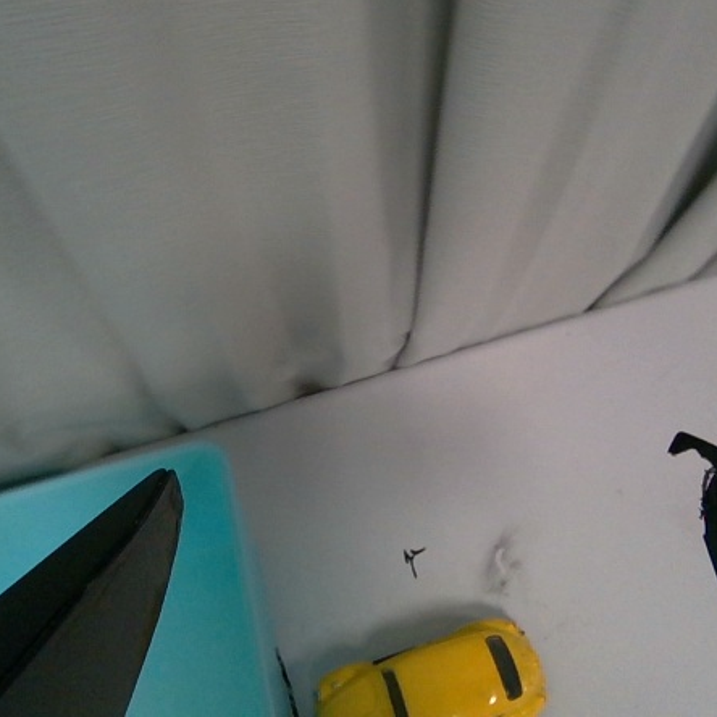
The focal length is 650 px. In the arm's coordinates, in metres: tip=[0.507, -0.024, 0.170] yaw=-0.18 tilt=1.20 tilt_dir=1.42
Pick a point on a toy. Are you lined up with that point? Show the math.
Toy: at (477, 672)
Spot straight below the gripper: (413, 706)
Gap right in the image ≈ 0.027 m
Gap up in the image ≈ 0.012 m
Image right, in the arm's axes = (cos(yaw), sin(yaw)) = (cos(-0.18), sin(-0.18)) = (0.984, -0.179)
Image up, in the arm's axes = (-sin(yaw), cos(yaw)) = (0.179, 0.984)
Move = gap right × image right + gap up × image up = 0.027 × (0.984, -0.179) + 0.012 × (0.179, 0.984) = (0.029, 0.007) m
Target = tip + move = (0.507, -0.024) + (0.029, 0.007) = (0.536, -0.017) m
Distance to move = √(0.029² + 0.007²) = 0.030 m
Lined up (within 0.02 m)? 0.030 ≥ 0.02, so no
